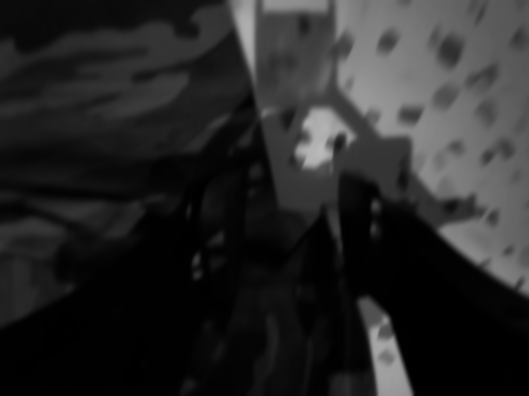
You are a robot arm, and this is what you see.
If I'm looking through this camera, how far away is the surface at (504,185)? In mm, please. 144
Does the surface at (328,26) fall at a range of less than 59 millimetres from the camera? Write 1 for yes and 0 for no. 0
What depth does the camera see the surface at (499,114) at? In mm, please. 139
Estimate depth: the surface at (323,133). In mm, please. 126
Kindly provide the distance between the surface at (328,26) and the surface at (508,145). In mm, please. 108
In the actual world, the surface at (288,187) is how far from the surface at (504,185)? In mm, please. 113
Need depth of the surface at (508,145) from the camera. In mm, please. 142
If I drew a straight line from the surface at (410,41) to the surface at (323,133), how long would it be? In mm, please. 57
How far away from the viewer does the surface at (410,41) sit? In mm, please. 128
